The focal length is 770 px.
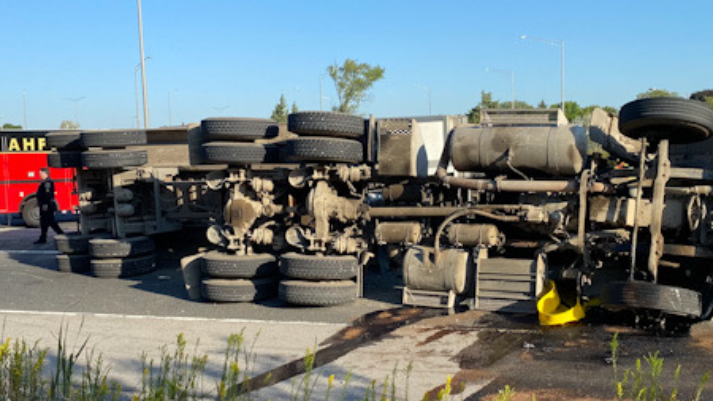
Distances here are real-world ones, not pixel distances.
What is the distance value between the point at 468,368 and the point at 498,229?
2.85 meters

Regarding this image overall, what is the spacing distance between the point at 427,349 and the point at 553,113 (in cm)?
412

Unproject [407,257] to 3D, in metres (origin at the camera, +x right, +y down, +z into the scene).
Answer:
(0.58, 0.64, 8.57)

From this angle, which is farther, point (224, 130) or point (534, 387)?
point (224, 130)

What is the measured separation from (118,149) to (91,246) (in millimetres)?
1561

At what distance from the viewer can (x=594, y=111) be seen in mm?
8663

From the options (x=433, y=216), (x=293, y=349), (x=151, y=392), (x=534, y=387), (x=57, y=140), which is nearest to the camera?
(x=151, y=392)

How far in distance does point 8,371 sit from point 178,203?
794cm

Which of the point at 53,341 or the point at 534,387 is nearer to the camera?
the point at 534,387

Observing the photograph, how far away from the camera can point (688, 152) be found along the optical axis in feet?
27.7

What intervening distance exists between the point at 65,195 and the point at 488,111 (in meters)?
17.6

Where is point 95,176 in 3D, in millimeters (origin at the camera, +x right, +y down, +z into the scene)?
(-4095, -369, 12551)

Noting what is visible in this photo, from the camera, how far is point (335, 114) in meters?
9.24

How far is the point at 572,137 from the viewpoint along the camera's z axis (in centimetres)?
818

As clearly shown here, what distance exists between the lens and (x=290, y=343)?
7.28 m

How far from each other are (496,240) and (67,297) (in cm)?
564

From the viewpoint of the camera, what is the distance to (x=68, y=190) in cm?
2396

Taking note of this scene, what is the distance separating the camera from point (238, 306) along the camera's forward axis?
9250mm

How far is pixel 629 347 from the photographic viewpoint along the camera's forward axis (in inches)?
263

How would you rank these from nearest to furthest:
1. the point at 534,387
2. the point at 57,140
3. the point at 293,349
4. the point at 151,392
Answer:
the point at 151,392 → the point at 534,387 → the point at 293,349 → the point at 57,140

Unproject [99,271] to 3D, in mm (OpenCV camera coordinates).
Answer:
(-3752, 1048, 11588)

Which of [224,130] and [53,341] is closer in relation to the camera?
[53,341]

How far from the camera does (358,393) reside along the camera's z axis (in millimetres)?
5521
